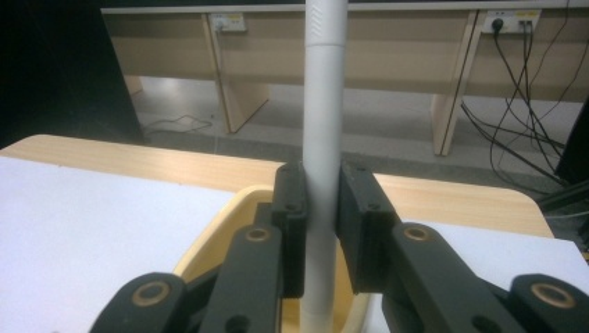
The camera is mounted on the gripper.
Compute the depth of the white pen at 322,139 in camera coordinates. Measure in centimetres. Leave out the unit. 9.2
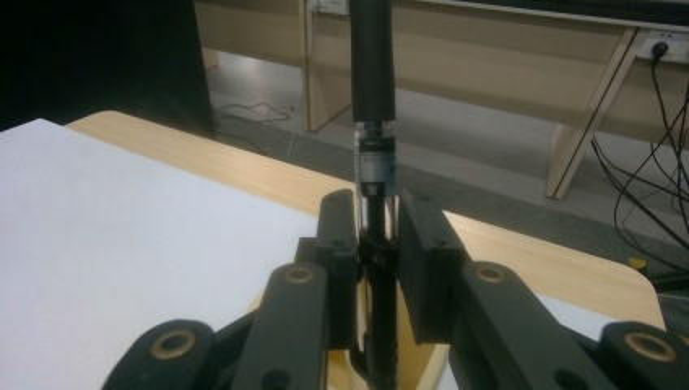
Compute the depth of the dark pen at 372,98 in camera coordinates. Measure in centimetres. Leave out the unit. 8.5
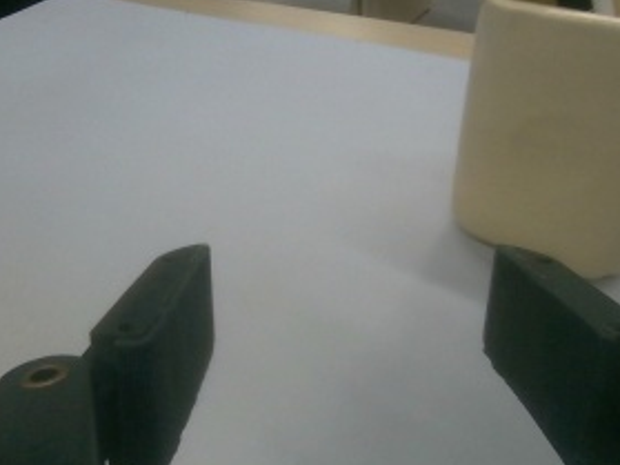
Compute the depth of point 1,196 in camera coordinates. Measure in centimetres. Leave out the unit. 30.2
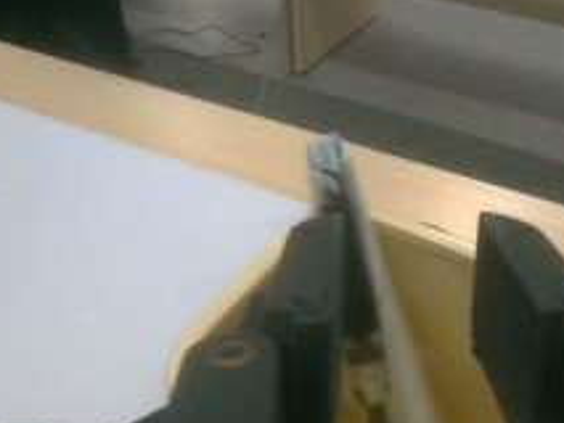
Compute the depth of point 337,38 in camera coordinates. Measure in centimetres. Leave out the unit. 186.4
